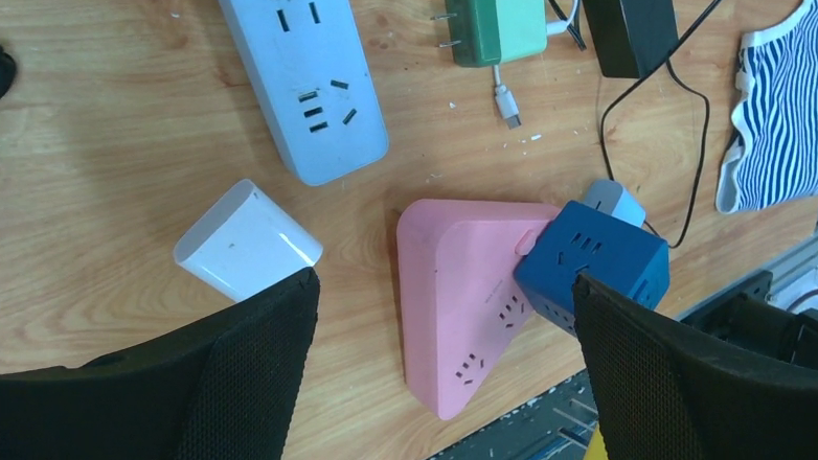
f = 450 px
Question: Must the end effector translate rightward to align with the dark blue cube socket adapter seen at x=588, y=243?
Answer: Yep

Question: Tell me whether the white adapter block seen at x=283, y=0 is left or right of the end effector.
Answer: Left

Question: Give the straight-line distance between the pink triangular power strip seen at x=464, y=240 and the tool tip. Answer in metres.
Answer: 0.070 metres

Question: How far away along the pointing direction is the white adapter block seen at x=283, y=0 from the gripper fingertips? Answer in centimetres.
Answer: 8.4 centimetres

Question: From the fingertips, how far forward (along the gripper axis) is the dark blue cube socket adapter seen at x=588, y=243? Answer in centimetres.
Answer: 6.5 centimetres

